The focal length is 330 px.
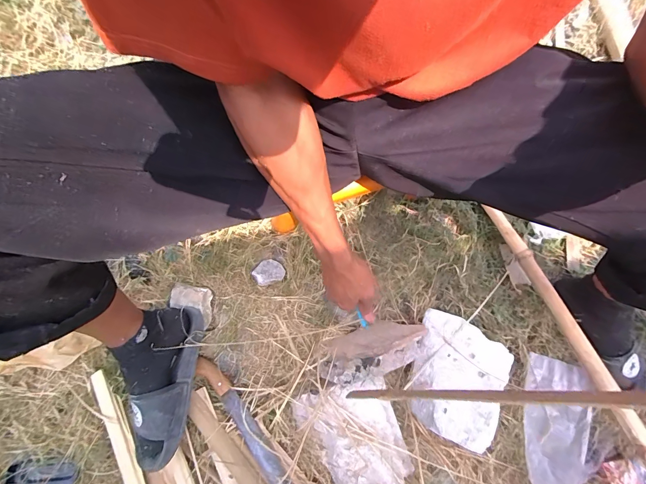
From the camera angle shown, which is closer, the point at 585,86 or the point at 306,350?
the point at 585,86

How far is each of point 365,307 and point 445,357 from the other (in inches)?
7.67

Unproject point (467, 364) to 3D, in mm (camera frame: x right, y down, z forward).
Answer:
(241, 203, 545)

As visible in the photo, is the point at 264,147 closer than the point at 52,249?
No

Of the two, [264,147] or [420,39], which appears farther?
[264,147]

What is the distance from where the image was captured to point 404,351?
0.536 m

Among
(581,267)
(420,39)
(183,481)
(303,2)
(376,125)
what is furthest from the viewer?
(581,267)

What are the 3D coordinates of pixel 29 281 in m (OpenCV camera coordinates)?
(-0.240, 0.032, 0.270)

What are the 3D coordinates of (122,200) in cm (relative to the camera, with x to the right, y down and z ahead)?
(-16.2, -3.3, 26.6)

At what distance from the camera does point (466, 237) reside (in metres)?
0.666

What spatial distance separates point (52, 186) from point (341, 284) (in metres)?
0.316

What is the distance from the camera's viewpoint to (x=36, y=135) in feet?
0.729

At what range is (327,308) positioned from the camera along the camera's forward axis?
65.0cm

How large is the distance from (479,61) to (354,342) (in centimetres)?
46.5

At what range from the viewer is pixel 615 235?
309 mm

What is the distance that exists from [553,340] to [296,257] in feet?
1.704

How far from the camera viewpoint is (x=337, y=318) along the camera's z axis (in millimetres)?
609

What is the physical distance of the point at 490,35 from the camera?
26.1 cm

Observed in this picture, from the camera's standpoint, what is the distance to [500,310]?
64.3 cm

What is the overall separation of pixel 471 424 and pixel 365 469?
7.24 inches

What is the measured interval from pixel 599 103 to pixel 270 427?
0.637 m

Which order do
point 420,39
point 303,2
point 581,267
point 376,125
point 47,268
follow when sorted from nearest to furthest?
point 303,2 < point 420,39 < point 47,268 < point 376,125 < point 581,267

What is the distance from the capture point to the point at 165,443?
0.521m
